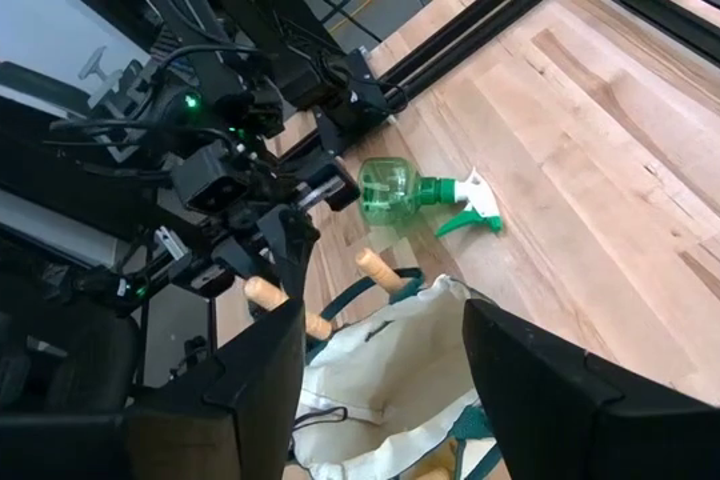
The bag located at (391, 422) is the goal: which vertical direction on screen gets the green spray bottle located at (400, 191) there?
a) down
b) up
a)
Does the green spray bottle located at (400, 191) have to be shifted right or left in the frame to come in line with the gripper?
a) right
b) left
b)
